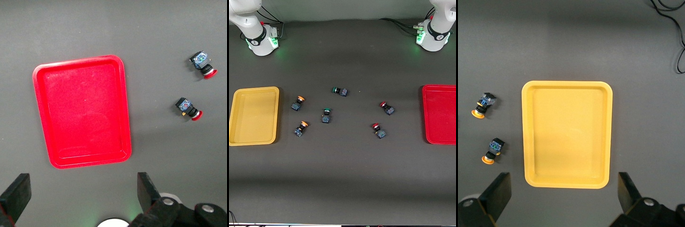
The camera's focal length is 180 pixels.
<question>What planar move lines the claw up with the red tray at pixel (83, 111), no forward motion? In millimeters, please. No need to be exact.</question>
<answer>31 millimetres left, 40 millimetres up</answer>
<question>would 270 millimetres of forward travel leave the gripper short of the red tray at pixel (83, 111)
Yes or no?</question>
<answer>yes</answer>
